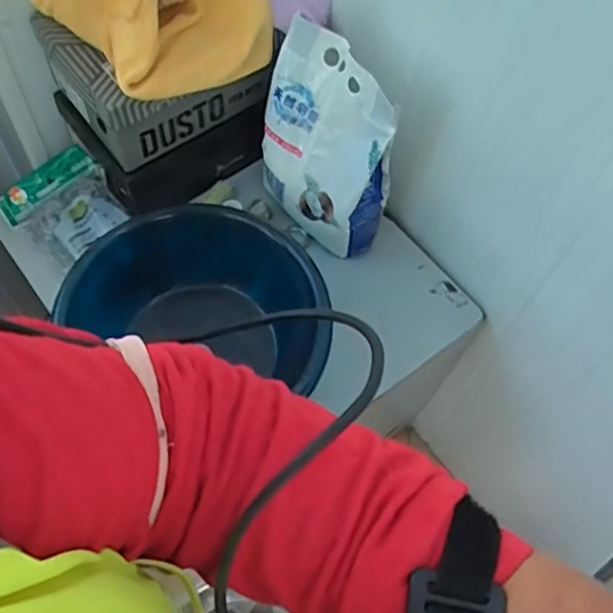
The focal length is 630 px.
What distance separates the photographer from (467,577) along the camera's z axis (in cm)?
24.3

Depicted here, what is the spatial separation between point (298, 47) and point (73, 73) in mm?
322

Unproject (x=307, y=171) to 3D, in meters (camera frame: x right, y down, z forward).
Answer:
(0.000, -0.186, 0.876)

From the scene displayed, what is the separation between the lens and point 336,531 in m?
0.250

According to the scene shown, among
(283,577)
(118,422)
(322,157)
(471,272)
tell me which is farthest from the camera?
(471,272)

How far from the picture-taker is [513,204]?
2.580 feet

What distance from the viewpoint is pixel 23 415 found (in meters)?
0.181

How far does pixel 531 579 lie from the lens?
0.241 meters

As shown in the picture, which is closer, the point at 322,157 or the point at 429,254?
the point at 322,157

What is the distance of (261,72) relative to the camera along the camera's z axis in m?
0.875

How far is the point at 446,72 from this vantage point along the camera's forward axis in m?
0.789

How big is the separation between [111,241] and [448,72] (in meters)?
0.471

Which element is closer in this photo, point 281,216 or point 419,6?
point 419,6

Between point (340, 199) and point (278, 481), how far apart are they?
67.4cm

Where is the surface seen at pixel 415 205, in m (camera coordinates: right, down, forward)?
(0.159, -0.149, 0.950)

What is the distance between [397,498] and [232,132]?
76.5cm

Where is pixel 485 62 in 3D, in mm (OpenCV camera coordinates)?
(199, -274, 732)

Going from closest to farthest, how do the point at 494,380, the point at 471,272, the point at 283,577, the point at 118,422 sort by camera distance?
the point at 118,422 < the point at 283,577 < the point at 471,272 < the point at 494,380

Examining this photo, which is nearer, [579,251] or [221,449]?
[221,449]

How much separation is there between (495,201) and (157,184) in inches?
18.37

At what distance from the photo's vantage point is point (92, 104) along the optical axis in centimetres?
82.6

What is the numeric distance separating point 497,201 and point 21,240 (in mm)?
678

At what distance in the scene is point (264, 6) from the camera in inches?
32.94
